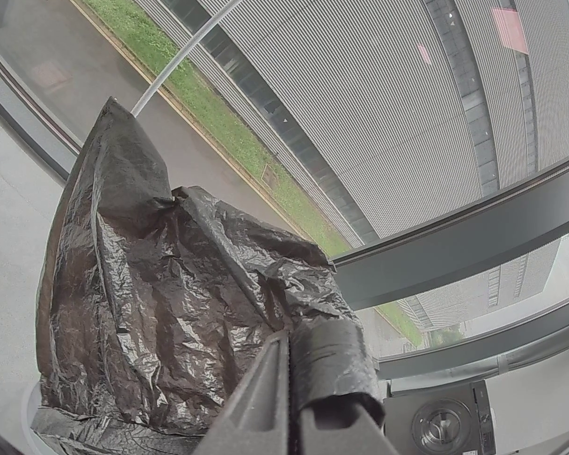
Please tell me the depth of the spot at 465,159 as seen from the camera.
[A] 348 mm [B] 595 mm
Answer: B
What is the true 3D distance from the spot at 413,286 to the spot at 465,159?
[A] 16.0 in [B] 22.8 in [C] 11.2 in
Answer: A
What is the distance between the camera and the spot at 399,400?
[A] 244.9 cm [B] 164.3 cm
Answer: B
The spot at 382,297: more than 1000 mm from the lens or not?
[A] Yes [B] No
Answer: B
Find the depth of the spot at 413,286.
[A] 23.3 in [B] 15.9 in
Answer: A
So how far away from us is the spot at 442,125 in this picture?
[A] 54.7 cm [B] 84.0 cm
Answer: A
